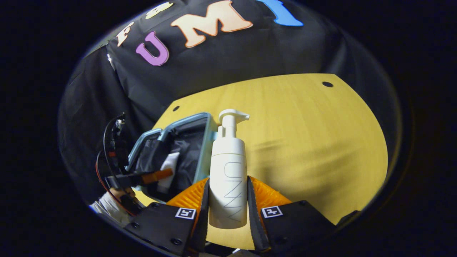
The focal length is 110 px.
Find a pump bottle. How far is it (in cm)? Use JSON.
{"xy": [227, 170], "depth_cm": 11.6}
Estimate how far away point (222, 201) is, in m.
0.095
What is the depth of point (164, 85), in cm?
70.0
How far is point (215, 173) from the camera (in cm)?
11.9
